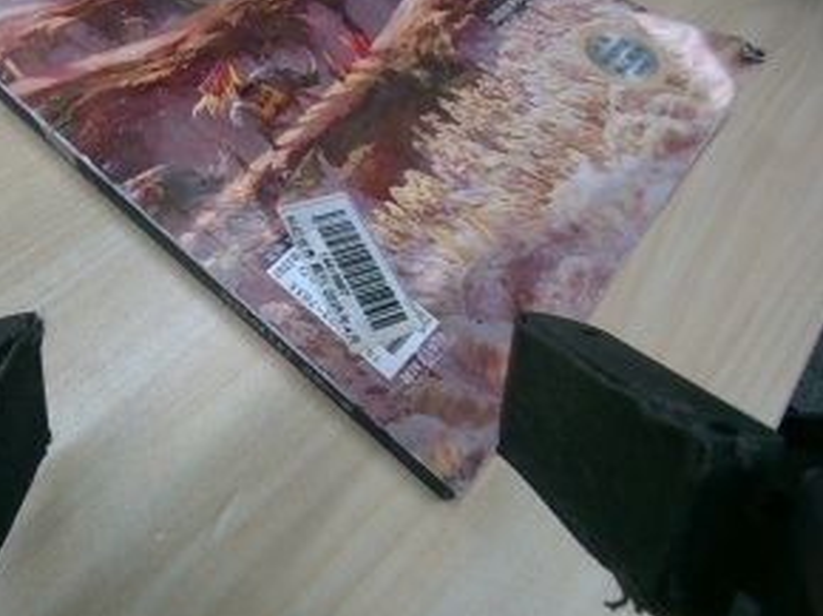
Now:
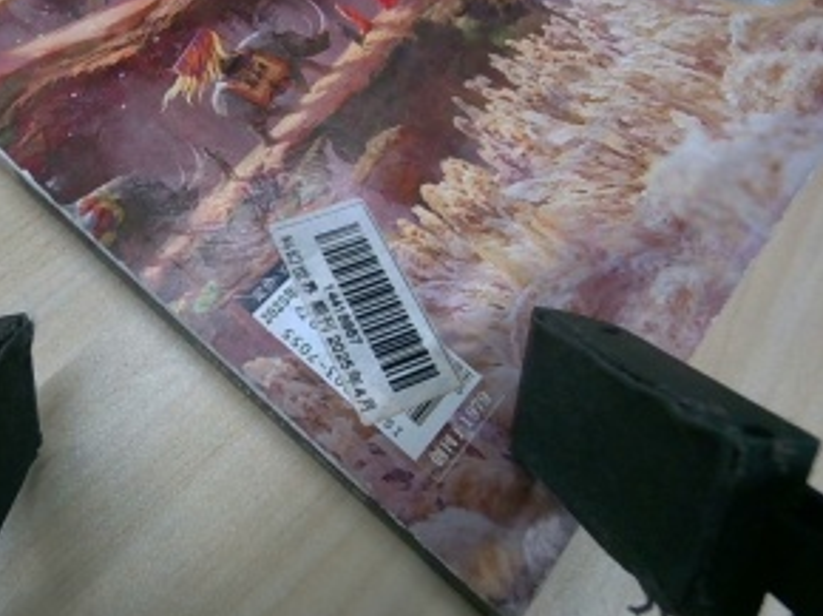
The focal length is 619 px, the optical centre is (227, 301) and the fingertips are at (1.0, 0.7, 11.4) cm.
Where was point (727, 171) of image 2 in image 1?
[607, 194]
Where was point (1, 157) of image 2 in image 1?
[63, 144]
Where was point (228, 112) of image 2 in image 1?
[243, 124]
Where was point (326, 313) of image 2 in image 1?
[321, 272]
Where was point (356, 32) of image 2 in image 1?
[339, 73]
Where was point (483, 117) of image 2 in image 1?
[435, 142]
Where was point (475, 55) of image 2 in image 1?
[428, 97]
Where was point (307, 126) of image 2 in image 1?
[304, 138]
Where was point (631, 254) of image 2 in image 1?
[542, 245]
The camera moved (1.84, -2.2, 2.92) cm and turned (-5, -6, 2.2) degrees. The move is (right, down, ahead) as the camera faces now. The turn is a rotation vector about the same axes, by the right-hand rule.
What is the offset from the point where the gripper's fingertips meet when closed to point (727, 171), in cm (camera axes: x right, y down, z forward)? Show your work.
In image 1: (607, 194)
Lens distortion: small
Corrected for the turn = (607, 194) rotated by (5, 6, -2.2) degrees = (706, 110)
Shift in y = 110 - 171 = -61 px
Pixels from centre = 110 - 301 = -191 px
Depth = (focal length * move down - pixels from centre * move ahead) / shift = (619 * (-2.2) - (-191) * 2.92) / (-61) = (-1361.8 - (-557.72)) / (-61) = -804.08 / (-61) = 13.2 cm
Right of the camera = (x - centre x) * depth / focal length = (727 - 227) * 13.2 / 619 = 10.7 cm
Down from the camera = (y - centre y) * depth / focal length = (171 - 301) * 13.2 / 619 = -2.8 cm
Offset = (right, down, depth) - fingertips = (10.7, -2.8, 13.2) - (1.0, 0.7, 11.4) = (9.7, -3.5, 1.8) cm
Between the fingers? no
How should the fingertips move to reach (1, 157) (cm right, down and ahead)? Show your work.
In image 1: (63, 144)
Lens distortion: small
Corrected for the turn = (63, 144) rotated by (5, 6, -2.2) degrees = (121, 95)
Shift in x = 121 - 1 = 120 px
Pixels from centre = 121 - 227 = -106 px
Depth = (focal length * move right - pixels from centre * move ahead) / shift = (619 * 1.84 - (-106) * 2.92) / 120 = (1138.96 - (-309.52)) / 120 = 1448.48 / 120 = 12.1 cm
Right of the camera = (x - centre x) * depth / focal length = (1 - 227) * 12.1 / 619 = -4.4 cm
Down from the camera = (y - centre y) * depth / focal length = (157 - 301) * 12.1 / 619 = -2.8 cm
Offset = (right, down, depth) - fingertips = (-4.4, -2.8, 12.1) - (1.0, 0.7, 11.4) = (-5.4, -3.5, 0.7) cm
Between the fingers? no
